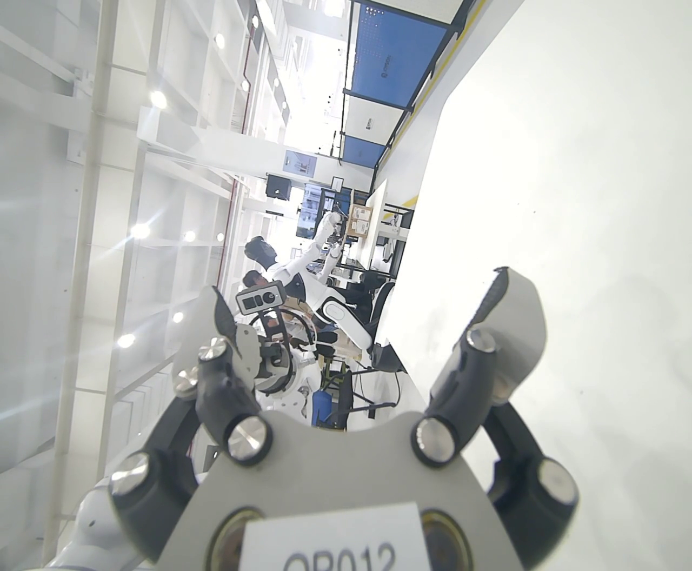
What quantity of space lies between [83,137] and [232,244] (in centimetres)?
252.4

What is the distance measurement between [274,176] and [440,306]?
431.3 centimetres

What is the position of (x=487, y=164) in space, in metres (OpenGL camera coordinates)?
(0.176, 0.145, -0.335)

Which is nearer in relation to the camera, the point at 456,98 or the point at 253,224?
the point at 456,98

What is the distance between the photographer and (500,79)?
13.46 inches

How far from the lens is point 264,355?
0.286m

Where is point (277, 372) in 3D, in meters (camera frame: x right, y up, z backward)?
(-0.106, -0.131, -0.301)

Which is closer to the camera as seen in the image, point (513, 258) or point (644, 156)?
point (644, 156)

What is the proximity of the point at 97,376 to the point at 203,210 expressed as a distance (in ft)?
9.525

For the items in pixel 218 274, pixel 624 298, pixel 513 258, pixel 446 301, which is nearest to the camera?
pixel 624 298

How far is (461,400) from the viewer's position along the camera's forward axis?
6.5 centimetres

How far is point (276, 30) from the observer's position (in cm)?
426.9

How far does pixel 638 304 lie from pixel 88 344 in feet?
16.379

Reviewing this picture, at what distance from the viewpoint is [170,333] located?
14.028 feet

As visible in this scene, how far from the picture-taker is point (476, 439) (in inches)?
9.81

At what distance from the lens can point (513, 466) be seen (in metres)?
0.072

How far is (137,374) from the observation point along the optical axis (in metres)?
3.835

